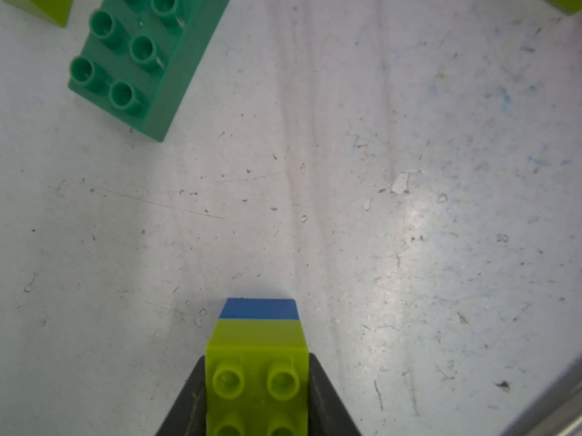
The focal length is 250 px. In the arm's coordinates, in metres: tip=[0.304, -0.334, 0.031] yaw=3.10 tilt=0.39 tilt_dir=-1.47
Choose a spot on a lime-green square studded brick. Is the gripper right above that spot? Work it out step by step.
Lime-green square studded brick: at (257, 351)
Where the gripper would land: (254, 365)
Gap right in the image ≈ 0.003 m
Gap up in the image ≈ 0.019 m
Image right, in the arm's axes = (cos(yaw), sin(yaw)) = (cos(3.10), sin(3.10)) = (-0.999, 0.042)
Image up, in the arm's axes = (-sin(yaw), cos(yaw)) = (-0.042, -0.999)
Move = gap right × image right + gap up × image up = 0.003 × (-0.999, 0.042) + 0.019 × (-0.042, -0.999) = (-0.004, -0.019) m
Target = tip + move = (0.304, -0.334) + (-0.004, -0.019) = (0.300, -0.353) m
Length of the move = √((-0.004)² + (-0.019)²) = 0.019 m
Lined up (within 0.02 m)? 0.019 < 0.02, so yes
